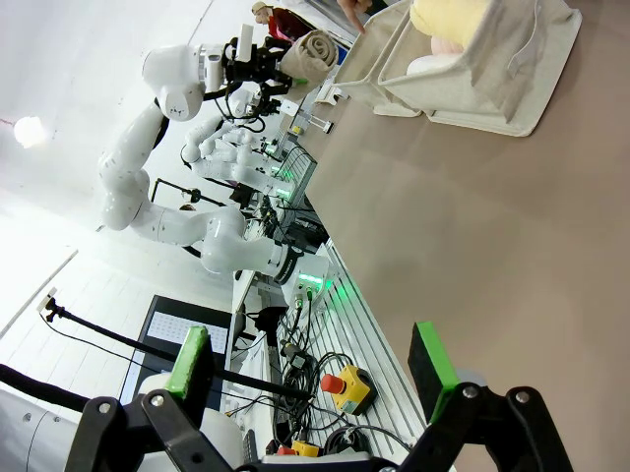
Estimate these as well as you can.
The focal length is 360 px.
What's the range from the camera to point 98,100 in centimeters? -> 396
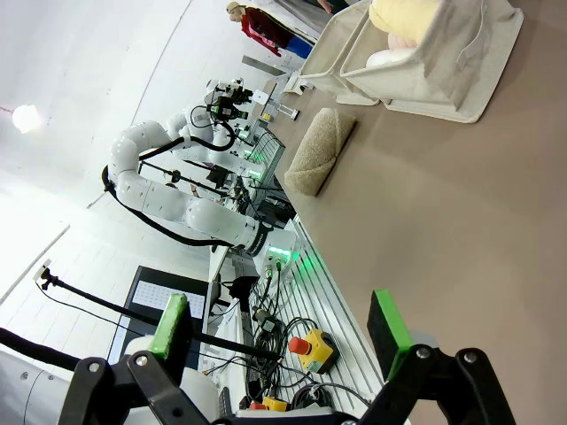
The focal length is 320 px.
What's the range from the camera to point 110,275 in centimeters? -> 313
